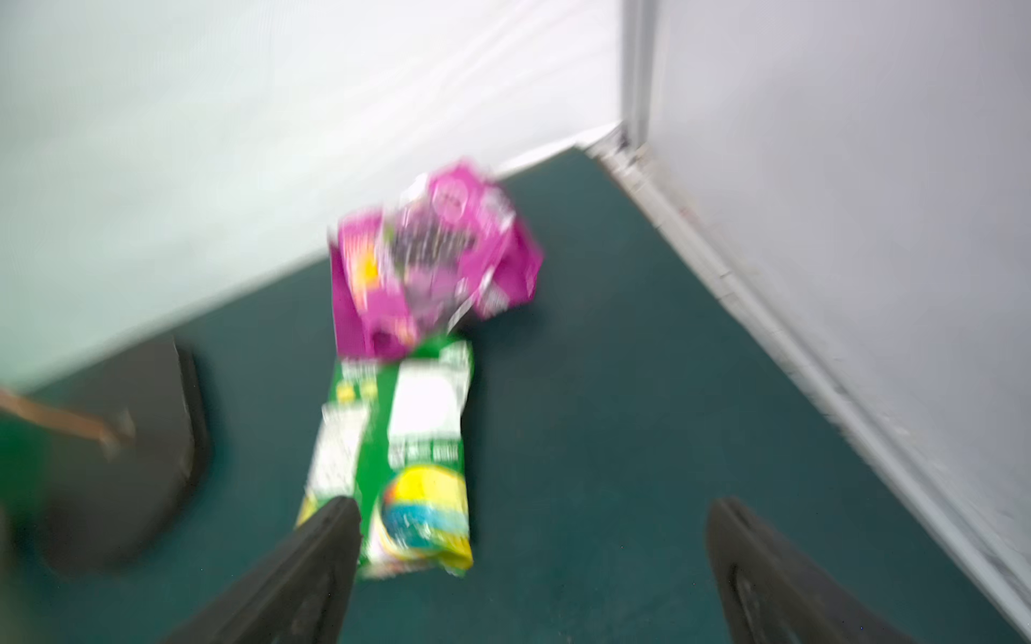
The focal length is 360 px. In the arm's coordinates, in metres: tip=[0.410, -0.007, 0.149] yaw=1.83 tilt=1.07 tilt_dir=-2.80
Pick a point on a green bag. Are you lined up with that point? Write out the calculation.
Green bag: pixel (425, 411)
Spot straight below the gripper: (562, 556)
Offset right in the image ≈ -0.092 m
Offset up in the image ≈ 0.080 m
Image right, in the arm's axes = (cos(yaw), sin(yaw)) = (cos(1.83), sin(1.83)) = (-0.256, 0.967)
Image up, in the arm's axes = (-sin(yaw), cos(yaw)) = (-0.967, -0.256)
Move = offset right · image right + offset up · image up = -0.092 · (-0.256, 0.967) + 0.080 · (-0.967, -0.256) = (-0.054, -0.109) m
New position = tip + move = (0.410, -0.007) + (-0.054, -0.109) = (0.356, -0.116) m
Distance to move = √((-0.054)² + (-0.109)²) = 0.122 m
Lined up (within 0.02 m)? 0.122 ≥ 0.02, so no
